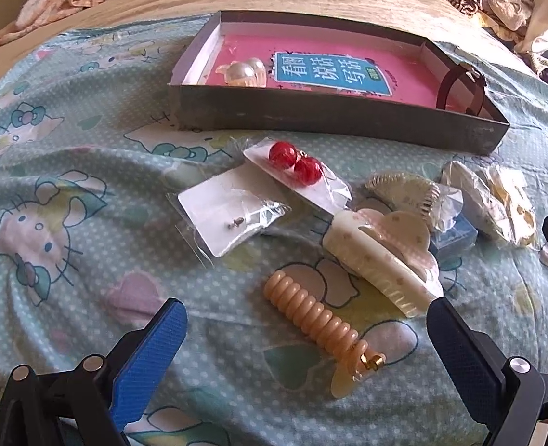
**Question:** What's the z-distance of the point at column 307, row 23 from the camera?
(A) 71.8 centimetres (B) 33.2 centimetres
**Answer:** B

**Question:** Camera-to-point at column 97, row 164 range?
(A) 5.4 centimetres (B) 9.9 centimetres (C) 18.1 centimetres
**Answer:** C

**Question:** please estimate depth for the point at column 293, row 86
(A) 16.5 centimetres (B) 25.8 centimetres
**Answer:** B

